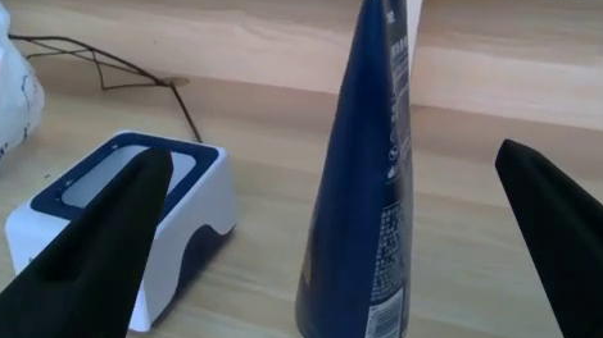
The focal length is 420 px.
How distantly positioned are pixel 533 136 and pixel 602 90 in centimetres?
8.5

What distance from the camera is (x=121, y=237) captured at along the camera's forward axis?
0.087 meters

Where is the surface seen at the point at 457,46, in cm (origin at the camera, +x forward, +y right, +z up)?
(47.0, 17.6, 13.8)

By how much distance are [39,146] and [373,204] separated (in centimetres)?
41.9

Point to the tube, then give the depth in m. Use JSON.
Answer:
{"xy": [366, 186], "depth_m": 0.131}

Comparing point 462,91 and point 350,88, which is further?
point 462,91

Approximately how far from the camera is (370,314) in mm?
164

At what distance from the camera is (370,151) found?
0.124m

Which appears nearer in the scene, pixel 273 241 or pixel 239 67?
pixel 273 241

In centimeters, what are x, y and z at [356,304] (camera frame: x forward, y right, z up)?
(16.1, 2.1, -5.2)

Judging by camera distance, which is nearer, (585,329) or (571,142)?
(585,329)

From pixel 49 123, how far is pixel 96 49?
23.0 cm

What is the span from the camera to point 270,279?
270 mm

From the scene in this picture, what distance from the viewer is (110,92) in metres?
0.572

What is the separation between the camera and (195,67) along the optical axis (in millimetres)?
623

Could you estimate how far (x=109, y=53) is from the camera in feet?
2.178

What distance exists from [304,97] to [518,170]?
0.460 meters

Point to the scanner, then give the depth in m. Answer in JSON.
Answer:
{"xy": [128, 224], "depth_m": 0.090}

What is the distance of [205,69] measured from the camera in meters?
0.619
